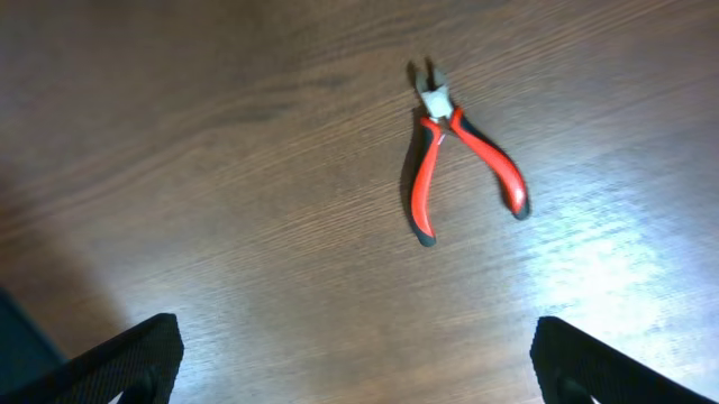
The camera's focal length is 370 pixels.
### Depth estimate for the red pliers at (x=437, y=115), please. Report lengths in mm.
211 mm

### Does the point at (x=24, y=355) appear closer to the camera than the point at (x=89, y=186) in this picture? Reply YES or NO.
NO

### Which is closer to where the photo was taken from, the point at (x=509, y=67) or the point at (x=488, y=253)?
the point at (x=509, y=67)

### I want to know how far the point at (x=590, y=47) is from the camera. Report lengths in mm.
196 mm

